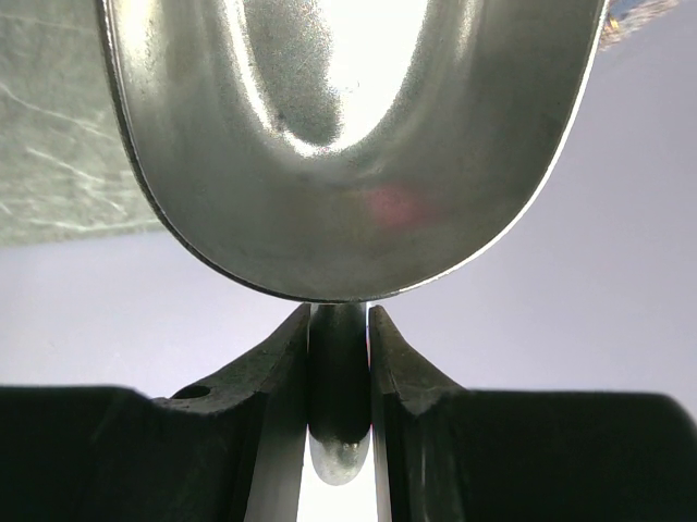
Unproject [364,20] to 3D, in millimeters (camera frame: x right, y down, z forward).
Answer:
(2, -55, 97)

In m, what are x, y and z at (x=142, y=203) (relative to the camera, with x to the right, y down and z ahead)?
(-0.233, -0.060, 0.461)

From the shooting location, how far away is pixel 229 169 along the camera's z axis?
3.71 inches

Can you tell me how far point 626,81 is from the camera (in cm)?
56.0

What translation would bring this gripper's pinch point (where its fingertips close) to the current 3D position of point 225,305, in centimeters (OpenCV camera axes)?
(-18.8, 4.9, 48.3)

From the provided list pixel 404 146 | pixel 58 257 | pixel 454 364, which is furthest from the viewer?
pixel 454 364

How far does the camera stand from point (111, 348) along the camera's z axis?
0.508 meters

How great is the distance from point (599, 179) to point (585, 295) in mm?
165

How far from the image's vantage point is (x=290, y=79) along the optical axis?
102mm

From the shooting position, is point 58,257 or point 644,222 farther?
point 644,222

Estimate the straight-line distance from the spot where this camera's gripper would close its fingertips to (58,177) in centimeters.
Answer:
33.0

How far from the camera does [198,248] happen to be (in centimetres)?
8.4

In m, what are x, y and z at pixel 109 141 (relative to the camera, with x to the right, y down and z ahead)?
(-0.196, -0.093, 0.336)

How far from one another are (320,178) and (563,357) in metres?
0.645

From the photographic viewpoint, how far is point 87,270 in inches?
20.44

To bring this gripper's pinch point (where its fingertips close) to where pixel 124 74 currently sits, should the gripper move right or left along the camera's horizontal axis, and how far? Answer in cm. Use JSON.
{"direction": "left", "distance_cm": 3.2}

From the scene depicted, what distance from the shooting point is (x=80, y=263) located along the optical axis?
20.31 inches

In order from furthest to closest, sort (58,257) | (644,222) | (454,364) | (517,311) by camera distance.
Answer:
(454,364) > (517,311) > (644,222) > (58,257)

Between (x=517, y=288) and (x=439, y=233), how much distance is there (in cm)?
62.7

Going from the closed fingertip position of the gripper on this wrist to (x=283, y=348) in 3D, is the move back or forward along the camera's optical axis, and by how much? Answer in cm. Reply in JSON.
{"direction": "back", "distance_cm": 5.0}

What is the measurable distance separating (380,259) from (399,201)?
0.054 ft

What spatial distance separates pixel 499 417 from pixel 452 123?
0.275 feet

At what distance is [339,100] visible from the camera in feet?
0.352

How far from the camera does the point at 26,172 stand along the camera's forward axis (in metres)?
0.329

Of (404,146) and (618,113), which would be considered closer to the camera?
(404,146)

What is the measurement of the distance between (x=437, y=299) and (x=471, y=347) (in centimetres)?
10.2
